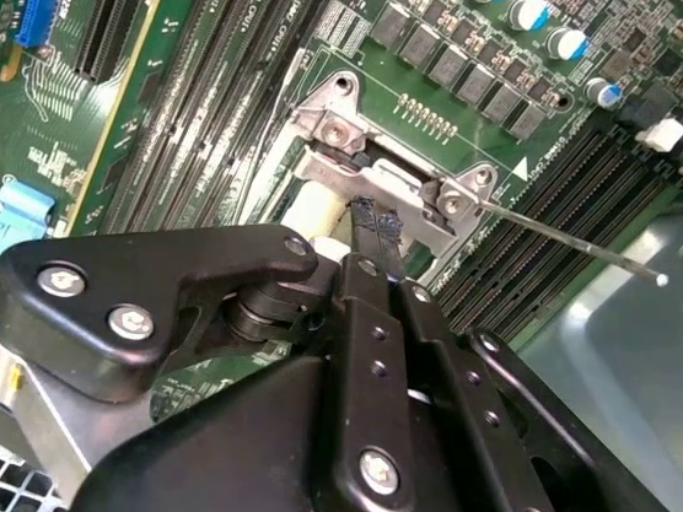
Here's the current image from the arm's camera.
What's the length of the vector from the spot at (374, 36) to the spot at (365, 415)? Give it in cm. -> 11.2
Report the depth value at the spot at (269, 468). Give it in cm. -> 6.2
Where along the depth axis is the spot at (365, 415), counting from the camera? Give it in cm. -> 6.9
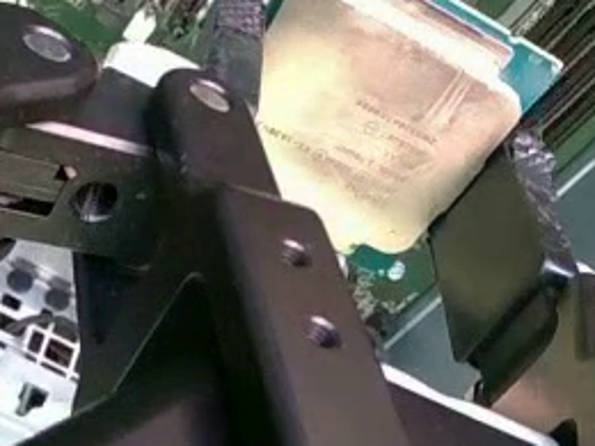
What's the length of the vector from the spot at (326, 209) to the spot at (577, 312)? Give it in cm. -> 5.2
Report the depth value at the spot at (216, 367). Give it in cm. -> 8.0
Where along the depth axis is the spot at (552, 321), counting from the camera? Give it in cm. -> 12.3
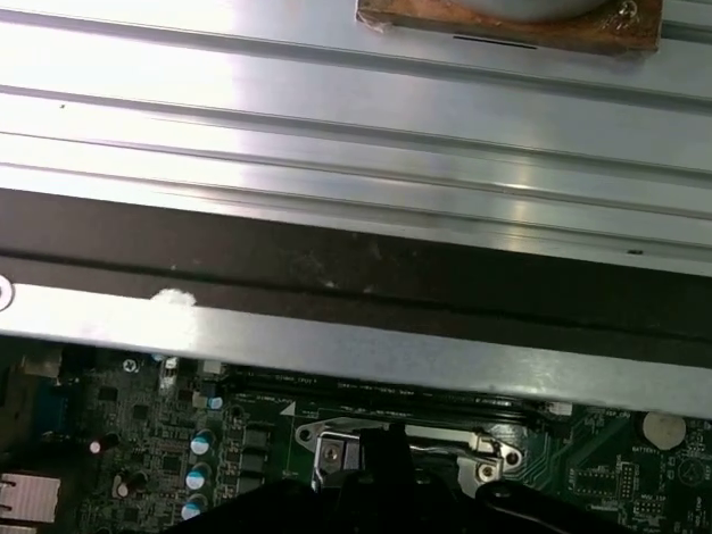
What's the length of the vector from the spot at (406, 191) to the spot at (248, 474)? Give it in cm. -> 15.7
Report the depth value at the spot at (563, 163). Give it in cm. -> 24.3
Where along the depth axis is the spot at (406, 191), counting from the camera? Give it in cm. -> 24.1
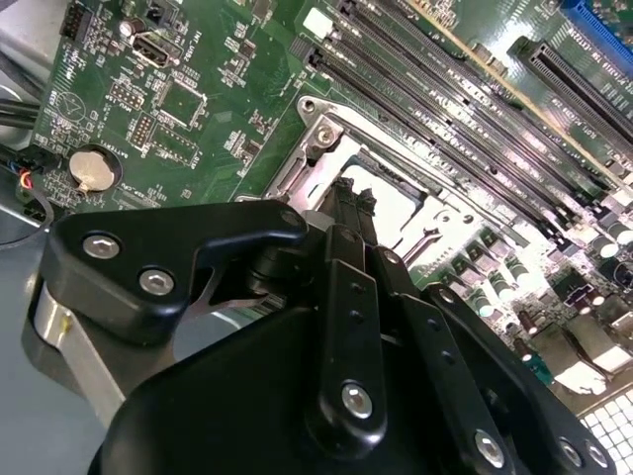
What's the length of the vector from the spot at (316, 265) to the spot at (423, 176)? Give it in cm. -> 9.3
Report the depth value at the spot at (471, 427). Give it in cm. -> 6.7
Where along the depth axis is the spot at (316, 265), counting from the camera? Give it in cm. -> 10.8
